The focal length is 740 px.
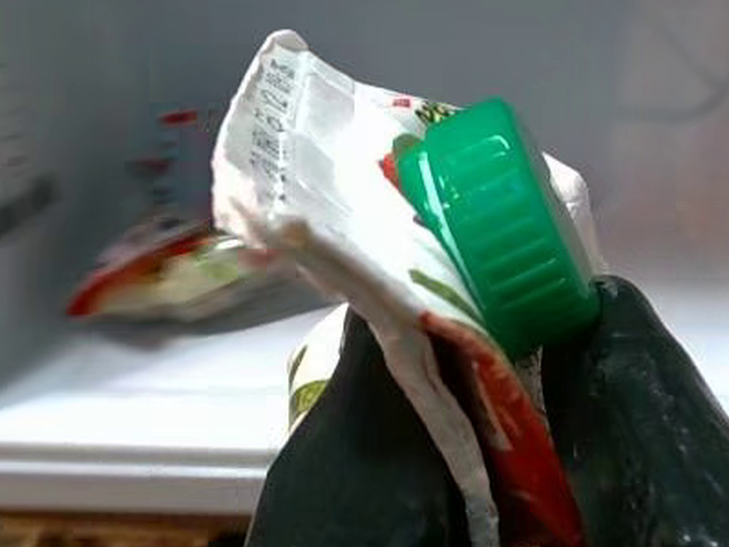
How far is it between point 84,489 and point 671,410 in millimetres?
289

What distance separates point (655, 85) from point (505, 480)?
370 millimetres

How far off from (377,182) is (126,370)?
0.879ft

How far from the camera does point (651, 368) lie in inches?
2.50

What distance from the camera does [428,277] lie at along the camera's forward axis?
2.64 inches

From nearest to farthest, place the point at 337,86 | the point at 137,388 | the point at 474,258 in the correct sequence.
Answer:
the point at 474,258 < the point at 337,86 < the point at 137,388

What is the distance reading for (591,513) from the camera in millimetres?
62

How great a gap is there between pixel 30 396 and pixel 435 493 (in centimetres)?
29.1

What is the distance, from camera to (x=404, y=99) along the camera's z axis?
98mm

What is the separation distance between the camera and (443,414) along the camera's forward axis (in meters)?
0.064

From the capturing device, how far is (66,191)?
1.214ft

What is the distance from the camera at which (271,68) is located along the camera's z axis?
0.295 feet

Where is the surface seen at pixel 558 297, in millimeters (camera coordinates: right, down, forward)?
(18, 2, 70)

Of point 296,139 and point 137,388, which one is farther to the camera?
point 137,388

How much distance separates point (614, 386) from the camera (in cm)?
6.3

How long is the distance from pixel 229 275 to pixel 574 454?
0.913ft

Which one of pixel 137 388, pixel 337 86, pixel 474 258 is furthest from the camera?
pixel 137 388

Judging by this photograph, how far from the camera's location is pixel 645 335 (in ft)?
0.221

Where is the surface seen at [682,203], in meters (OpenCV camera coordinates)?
(0.173, -0.038, 0.390)

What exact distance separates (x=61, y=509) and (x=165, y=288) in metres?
0.096

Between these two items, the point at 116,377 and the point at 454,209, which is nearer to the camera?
the point at 454,209

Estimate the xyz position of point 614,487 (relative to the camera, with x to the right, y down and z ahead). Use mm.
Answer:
(20, 17, 59)

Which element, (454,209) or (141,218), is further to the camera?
(141,218)
